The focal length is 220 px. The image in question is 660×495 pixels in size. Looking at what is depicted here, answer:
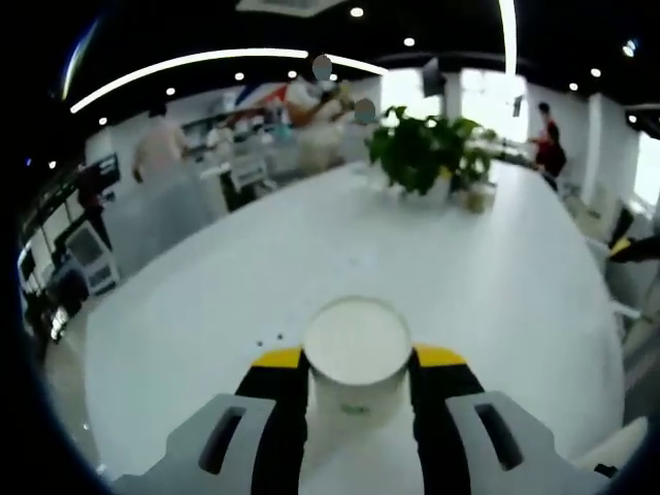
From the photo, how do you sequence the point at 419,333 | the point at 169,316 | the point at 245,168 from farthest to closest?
the point at 245,168, the point at 169,316, the point at 419,333

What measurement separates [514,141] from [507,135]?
0.615 ft

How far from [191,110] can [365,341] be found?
5084mm

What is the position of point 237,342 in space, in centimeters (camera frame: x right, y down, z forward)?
(-17.5, 13.5, 28.1)

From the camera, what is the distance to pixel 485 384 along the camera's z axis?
19.8 centimetres

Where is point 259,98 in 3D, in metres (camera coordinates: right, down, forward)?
(-2.122, -3.531, 3.734)

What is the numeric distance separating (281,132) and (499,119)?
446.7cm

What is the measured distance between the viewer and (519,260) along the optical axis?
38.3 cm

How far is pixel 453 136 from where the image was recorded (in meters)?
0.46

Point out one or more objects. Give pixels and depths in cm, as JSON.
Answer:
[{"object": "potted plant", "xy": [425, 154], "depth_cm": 48.5}, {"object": "white paper cup", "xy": [357, 344], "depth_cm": 9.2}]

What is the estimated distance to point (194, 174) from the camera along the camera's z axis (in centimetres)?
62.4

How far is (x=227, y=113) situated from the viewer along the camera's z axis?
3348 mm

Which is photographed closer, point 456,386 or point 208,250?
point 456,386

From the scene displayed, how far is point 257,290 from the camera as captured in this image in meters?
0.38

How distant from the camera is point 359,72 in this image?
4362mm

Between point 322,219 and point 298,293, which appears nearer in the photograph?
point 298,293

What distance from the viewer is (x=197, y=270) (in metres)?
0.45

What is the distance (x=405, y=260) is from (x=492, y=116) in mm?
5051
